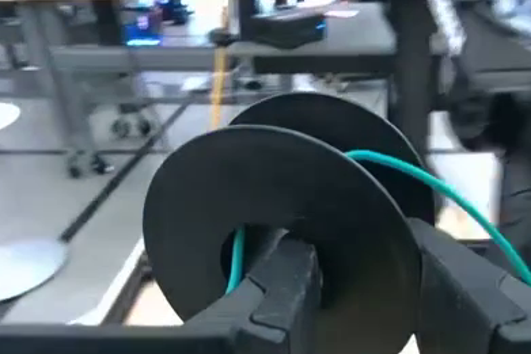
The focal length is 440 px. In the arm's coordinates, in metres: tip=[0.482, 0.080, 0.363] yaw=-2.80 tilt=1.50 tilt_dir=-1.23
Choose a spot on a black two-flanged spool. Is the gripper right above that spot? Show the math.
Black two-flanged spool: at (287, 224)
Going straight down, the gripper lands at: (359, 243)
Gap right in the image ~ -0.016 m
Gap up in the image ~ -0.015 m, after correcting for the viewing angle (in raw pixels, the point is above the landing spot)
Image right, in the arm's axes = (cos(yaw), sin(yaw)) = (cos(-2.80), sin(-2.80)) = (-0.942, -0.335)
Image up, in the arm's axes = (-sin(yaw), cos(yaw)) = (0.335, -0.942)
Move = gap right * image right + gap up * image up = -0.016 * (-0.942, -0.335) + (-0.015) * (0.335, -0.942) = (0.010, 0.019) m
New position = tip + move = (0.482, 0.080) + (0.010, 0.019) = (0.492, 0.099) m
Length of the move = sqrt(0.010**2 + 0.019**2) = 0.021 m
Lined up (within 0.02 m)? 0.021 >= 0.02, so no
